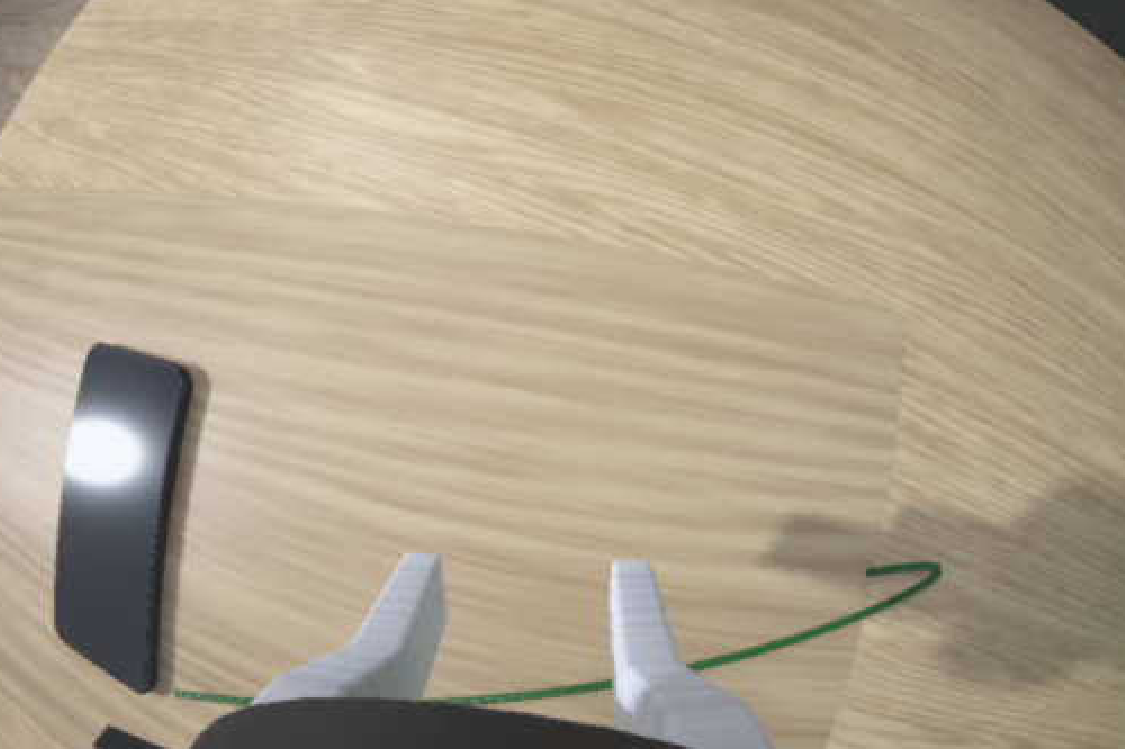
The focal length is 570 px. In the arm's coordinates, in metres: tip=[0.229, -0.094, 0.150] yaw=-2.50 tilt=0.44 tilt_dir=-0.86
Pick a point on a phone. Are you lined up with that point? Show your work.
Phone: at (120, 511)
Spot straight below the gripper: (552, 547)
Gap right in the picture ≈ -0.180 m
Gap up in the picture ≈ -0.005 m, ignoring height (the point only appears above the landing spot because of the viewpoint)
Picture right, in the arm's axes = (cos(yaw), sin(yaw)) = (cos(-2.50), sin(-2.50)) = (-0.801, -0.598)
Picture up, in the arm's axes = (-sin(yaw), cos(yaw)) = (0.598, -0.801)
Move = gap right × picture right + gap up × picture up = -0.180 × (-0.801, -0.598) + (-0.005) × (0.598, -0.801) = (0.141, 0.112) m
Goal = tip + move = (0.229, -0.094) + (0.141, 0.112) = (0.370, 0.018) m
Distance to move = √(0.141² + 0.112²) = 0.180 m
Lined up (within 0.02 m)? 0.180 ≥ 0.02, so no
